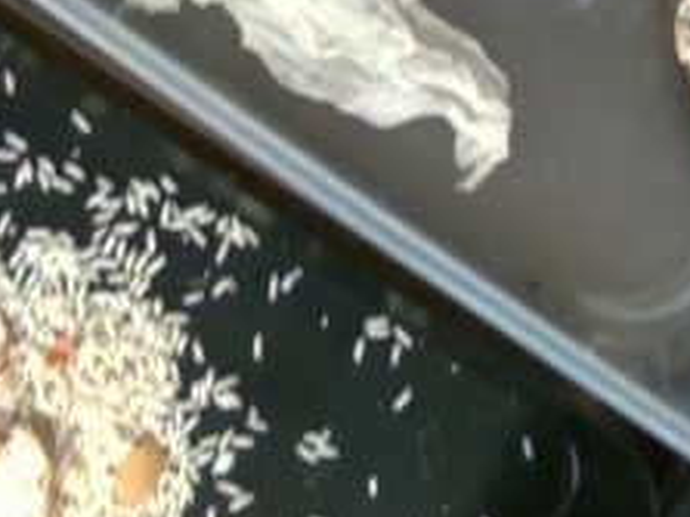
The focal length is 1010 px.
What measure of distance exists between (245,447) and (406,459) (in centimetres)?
4.5

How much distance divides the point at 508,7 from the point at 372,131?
5.3cm

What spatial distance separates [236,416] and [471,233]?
82 millimetres

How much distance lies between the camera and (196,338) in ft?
0.933

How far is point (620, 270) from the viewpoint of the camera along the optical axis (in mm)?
285

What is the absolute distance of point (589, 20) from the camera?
0.921ft

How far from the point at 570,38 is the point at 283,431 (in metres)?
0.137

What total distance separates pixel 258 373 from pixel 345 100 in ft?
0.260

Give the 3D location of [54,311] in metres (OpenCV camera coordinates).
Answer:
(-0.078, 0.013, 0.281)

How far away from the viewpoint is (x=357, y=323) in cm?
28.6

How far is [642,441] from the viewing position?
291 mm

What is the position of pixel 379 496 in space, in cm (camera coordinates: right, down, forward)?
(1.0, 6.6, 28.9)

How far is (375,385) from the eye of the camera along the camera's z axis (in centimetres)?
28.7

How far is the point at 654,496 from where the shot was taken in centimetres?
28.7

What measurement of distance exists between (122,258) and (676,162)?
0.159m

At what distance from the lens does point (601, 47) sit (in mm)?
281

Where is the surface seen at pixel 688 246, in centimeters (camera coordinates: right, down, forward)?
(10.0, -0.4, 28.5)

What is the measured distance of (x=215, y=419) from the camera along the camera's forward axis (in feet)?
0.938
